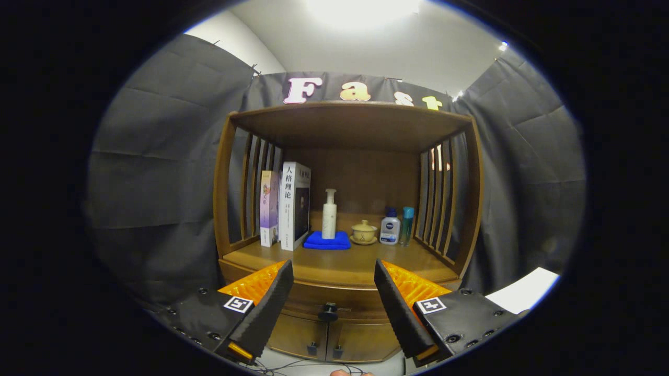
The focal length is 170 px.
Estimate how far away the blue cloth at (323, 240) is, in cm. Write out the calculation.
Physical size: about 12.6 cm
Endpoints: (306, 240), (349, 240)
Size in pixels = 349 - 306 = 43 px
Depth = focal length * physical size / size in pixels = 170 * 12.6 / 43 = 49.8 cm
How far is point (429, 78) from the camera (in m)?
1.301
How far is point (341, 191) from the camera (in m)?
0.620
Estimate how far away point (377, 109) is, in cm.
28.9
